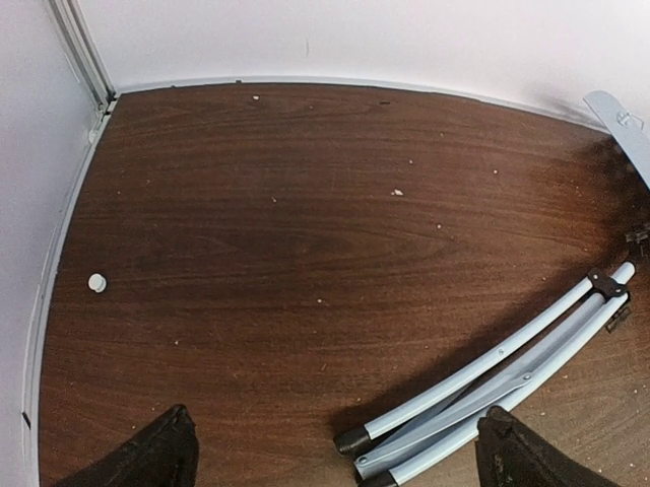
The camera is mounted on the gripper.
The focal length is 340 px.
- the point at (612, 255) vs the point at (119, 399) nearer camera: The point at (119, 399)
- the point at (581, 140) depth (from camera): 44.0 centimetres
- nearest to cam (the point at (529, 35)|the point at (231, 449)): The point at (231, 449)
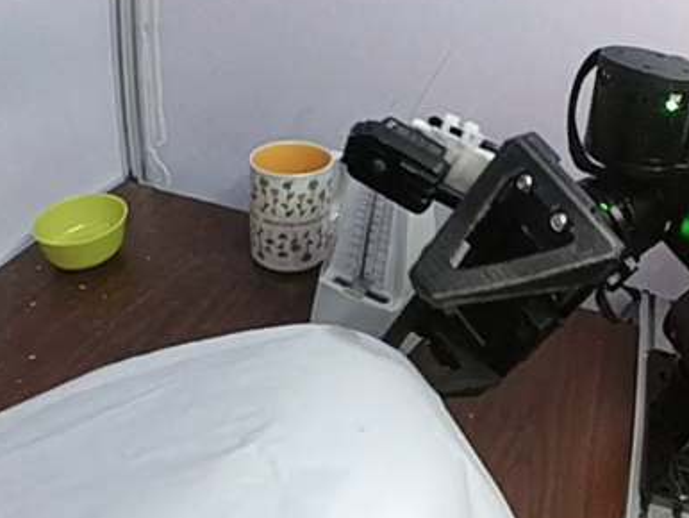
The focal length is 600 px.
- the point at (538, 267) vs the point at (463, 333) nearer camera: The point at (538, 267)
- the point at (90, 242) depth (from camera): 60.2 centimetres
- nearest to cam (the point at (618, 11)|the point at (431, 379)): The point at (431, 379)
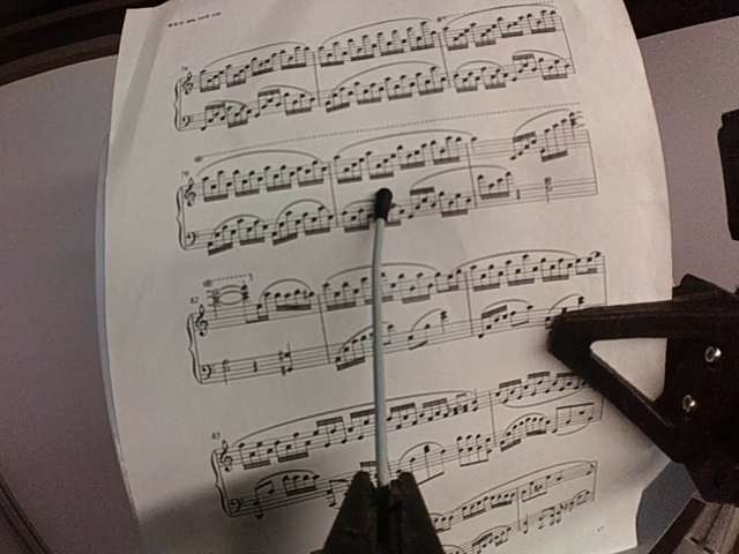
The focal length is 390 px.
- the point at (523, 509) vs the point at (662, 125) nearer camera: The point at (523, 509)
- the point at (641, 313) depth (from camera): 11.6 centimetres
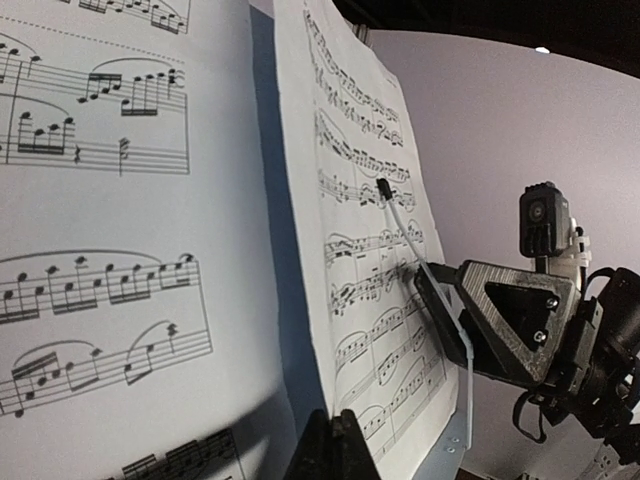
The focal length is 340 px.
- the point at (273, 433) vs the point at (379, 184) nearer camera: The point at (273, 433)
- the point at (220, 195) depth (from camera): 8.8 centimetres
